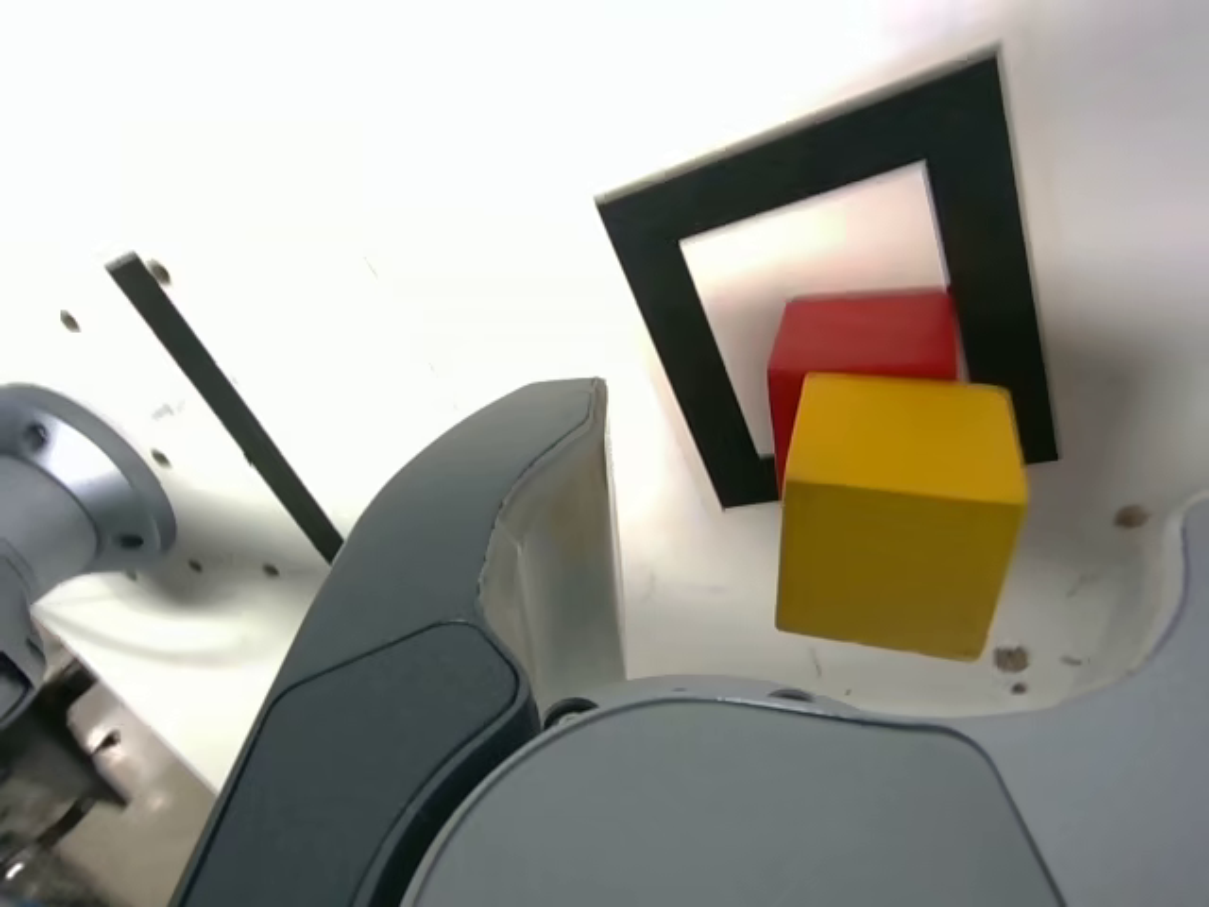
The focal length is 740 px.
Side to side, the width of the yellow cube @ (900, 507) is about 4.1 cm.
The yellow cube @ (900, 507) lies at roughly 13.1 cm from the camera.
